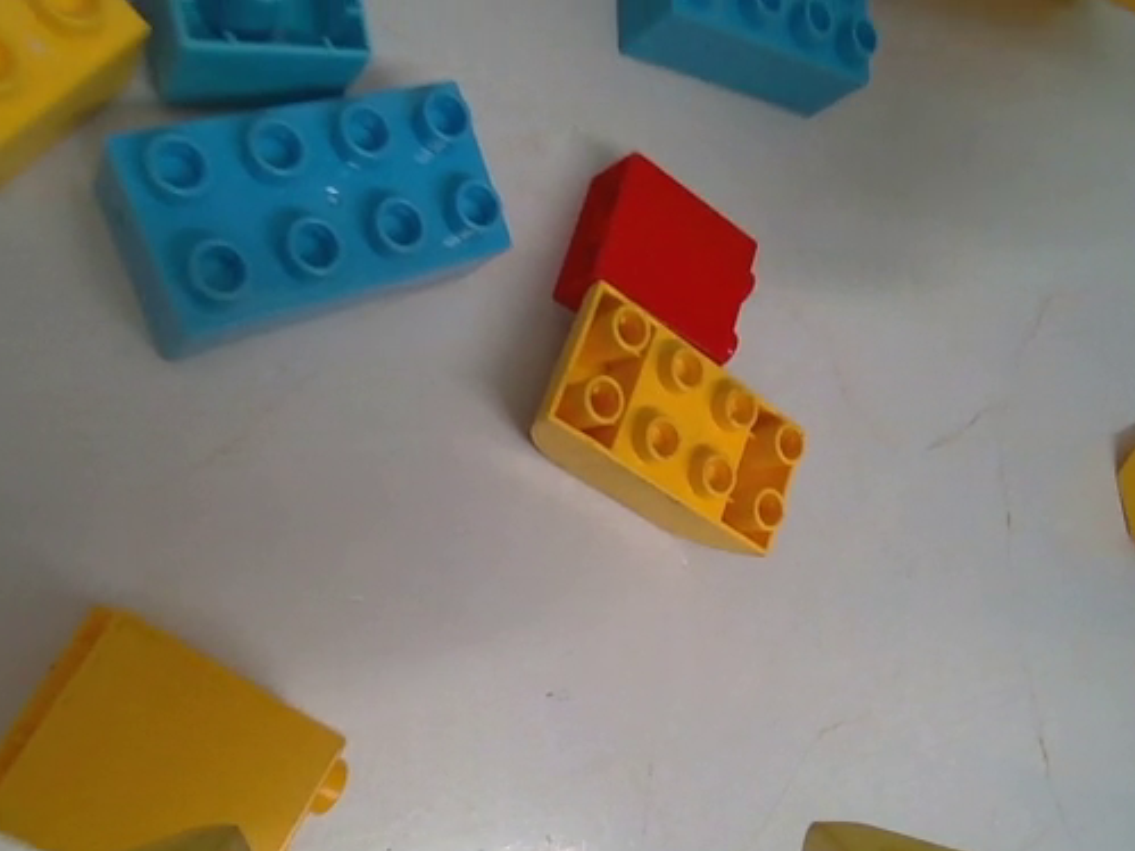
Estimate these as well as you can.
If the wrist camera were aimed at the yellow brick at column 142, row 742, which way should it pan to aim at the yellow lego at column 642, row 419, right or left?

Right

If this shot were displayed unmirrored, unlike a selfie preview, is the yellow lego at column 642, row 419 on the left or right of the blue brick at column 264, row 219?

Right

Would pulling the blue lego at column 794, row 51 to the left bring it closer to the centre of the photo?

Yes

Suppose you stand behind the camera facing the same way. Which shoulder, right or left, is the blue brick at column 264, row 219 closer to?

Left

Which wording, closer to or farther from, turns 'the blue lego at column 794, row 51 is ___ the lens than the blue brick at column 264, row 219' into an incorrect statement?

Closer to

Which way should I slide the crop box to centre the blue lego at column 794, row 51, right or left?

Right

